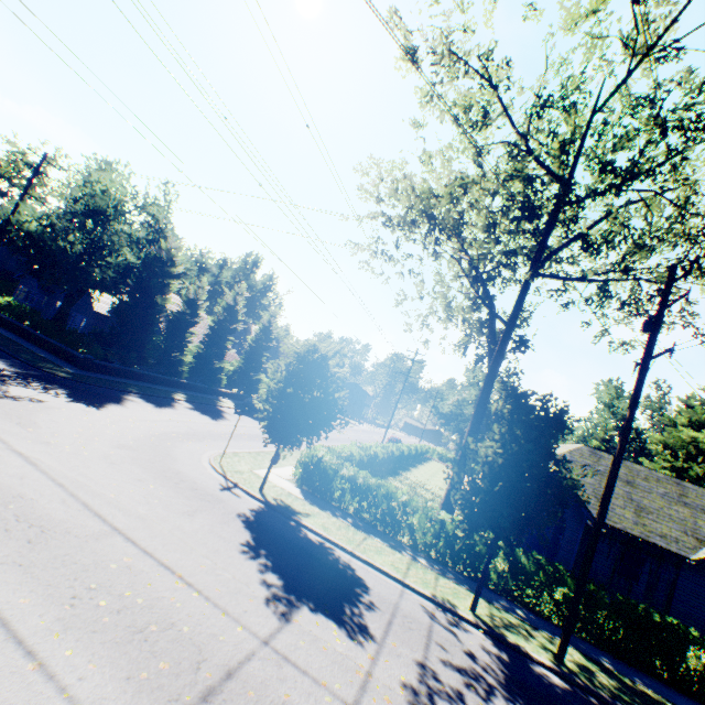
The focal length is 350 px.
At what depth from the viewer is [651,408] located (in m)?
65.0

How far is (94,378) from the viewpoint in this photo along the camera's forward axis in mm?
20688

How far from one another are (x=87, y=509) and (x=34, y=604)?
10.3ft

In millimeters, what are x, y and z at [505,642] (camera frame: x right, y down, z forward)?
(4152, 7900, 9594)

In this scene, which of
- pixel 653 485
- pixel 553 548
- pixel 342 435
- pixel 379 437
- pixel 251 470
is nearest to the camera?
pixel 251 470

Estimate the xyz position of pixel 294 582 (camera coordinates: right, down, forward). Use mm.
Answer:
(-1397, 5548, 8516)

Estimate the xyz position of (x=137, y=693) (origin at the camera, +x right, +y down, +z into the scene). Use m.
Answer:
(-2.81, 4.44, 4.59)

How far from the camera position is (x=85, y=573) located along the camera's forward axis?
20.4 feet

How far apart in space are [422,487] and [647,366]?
856 inches

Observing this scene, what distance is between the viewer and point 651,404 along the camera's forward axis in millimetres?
64562

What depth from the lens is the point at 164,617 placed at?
5.96 meters

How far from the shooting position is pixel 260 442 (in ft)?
72.3

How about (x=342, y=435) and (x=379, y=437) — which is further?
(x=379, y=437)

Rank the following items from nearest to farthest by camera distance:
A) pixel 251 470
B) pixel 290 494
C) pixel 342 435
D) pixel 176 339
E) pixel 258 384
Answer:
pixel 290 494
pixel 251 470
pixel 176 339
pixel 258 384
pixel 342 435

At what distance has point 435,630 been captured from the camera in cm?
890

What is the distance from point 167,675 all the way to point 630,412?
12.4 m

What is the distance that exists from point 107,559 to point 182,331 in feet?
81.7

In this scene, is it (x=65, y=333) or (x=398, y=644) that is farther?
(x=65, y=333)

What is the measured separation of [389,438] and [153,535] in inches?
1953

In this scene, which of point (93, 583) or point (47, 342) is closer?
point (93, 583)

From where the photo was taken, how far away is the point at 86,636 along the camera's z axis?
16.7 feet

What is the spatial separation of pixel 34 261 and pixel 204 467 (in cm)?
2313

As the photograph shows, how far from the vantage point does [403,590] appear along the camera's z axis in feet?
33.8
